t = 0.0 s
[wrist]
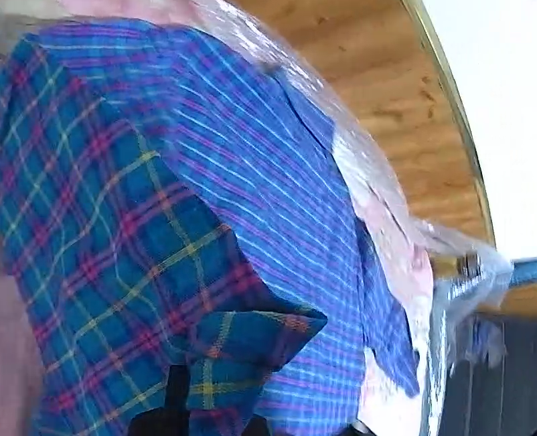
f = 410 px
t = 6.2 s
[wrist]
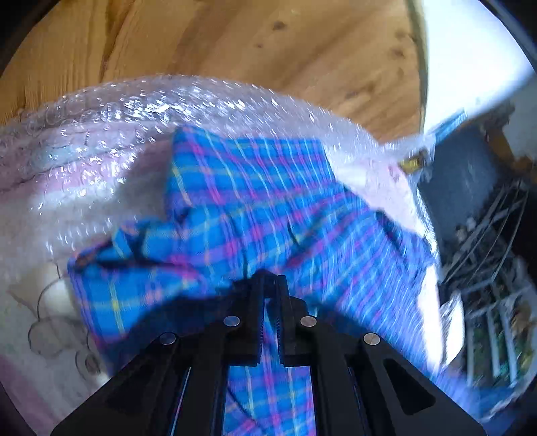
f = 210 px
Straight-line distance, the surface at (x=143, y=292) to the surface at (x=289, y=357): 0.08 meters.
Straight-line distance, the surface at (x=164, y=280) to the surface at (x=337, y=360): 0.09 meters.
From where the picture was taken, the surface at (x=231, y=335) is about 0.07 meters away.
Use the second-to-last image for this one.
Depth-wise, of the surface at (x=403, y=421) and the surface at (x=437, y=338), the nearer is the surface at (x=403, y=421).
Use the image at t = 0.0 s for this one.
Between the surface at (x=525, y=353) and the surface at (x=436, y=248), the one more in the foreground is the surface at (x=436, y=248).
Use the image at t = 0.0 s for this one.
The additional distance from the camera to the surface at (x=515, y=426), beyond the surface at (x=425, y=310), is 0.94 meters.
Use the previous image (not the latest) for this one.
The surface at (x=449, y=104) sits 0.61 meters from the camera.
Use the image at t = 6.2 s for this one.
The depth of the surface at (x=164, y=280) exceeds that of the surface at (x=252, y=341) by 0.03 meters.
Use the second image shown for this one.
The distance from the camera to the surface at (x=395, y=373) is 0.04 meters.
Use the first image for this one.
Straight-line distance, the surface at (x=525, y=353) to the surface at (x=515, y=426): 0.45 meters.
